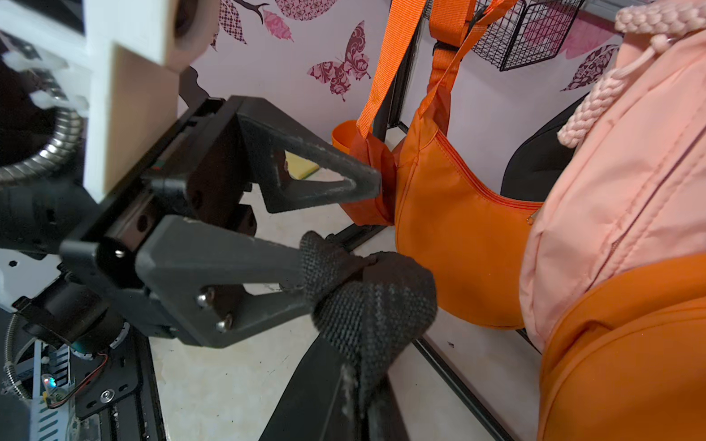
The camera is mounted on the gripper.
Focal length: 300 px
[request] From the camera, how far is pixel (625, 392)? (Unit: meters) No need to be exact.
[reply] I'd say 0.18 meters.
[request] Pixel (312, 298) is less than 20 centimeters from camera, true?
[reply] yes
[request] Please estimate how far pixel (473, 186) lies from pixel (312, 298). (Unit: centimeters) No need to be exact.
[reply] I'd say 34 centimeters.
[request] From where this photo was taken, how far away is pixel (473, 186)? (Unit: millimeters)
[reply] About 388 millimeters from the camera.
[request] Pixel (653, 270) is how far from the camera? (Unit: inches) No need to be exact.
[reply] The depth is 7 inches.
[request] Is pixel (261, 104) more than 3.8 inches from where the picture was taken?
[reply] yes
